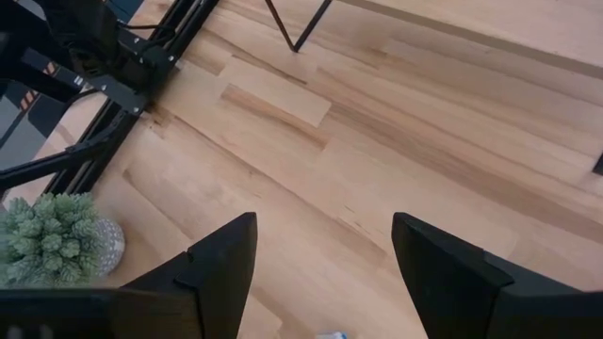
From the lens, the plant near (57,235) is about 37.6 cm away.
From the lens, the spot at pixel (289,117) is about 44.7 cm away.
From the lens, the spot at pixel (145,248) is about 46.8 cm away.
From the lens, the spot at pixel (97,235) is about 41.5 cm away.
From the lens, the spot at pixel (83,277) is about 39.5 cm away.
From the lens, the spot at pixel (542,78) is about 35.2 cm away.
